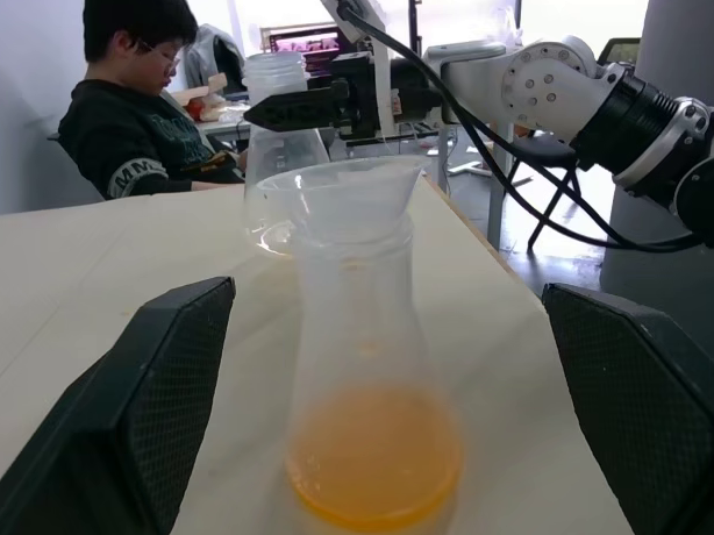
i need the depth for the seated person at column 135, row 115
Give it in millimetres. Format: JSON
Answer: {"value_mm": 928}
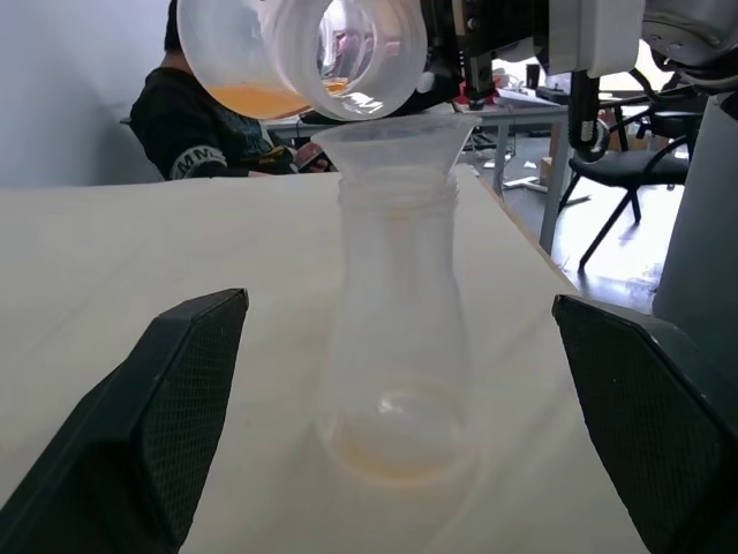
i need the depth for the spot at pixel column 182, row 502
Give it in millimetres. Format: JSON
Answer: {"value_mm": 68}
